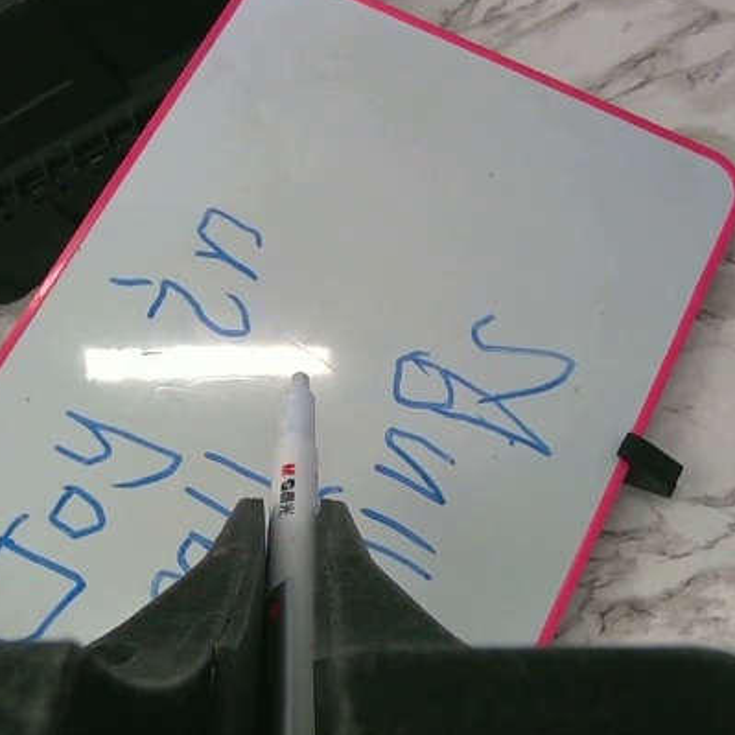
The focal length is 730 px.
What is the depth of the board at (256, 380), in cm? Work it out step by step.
Real size ≈ 29.8 cm
Endpoints: (44, 286), (597, 533)
Size in the image = √((597 - 44)² + (533 - 286)²) = 606 px
Distance from the camera = focal length × real size / size in the image = 730 × 29.8 / 606 = 35.9 cm
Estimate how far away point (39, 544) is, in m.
0.34
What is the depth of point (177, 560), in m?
0.34
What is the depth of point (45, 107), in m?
0.49
